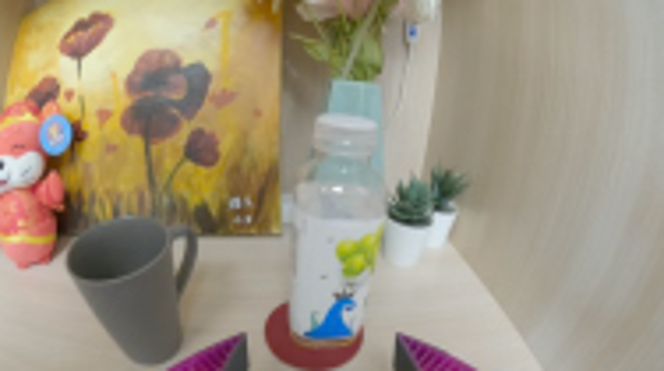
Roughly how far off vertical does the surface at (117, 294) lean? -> 8°
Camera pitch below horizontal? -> 22°
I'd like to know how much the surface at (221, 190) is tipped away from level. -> 79°
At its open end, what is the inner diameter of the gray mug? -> 8.4 cm
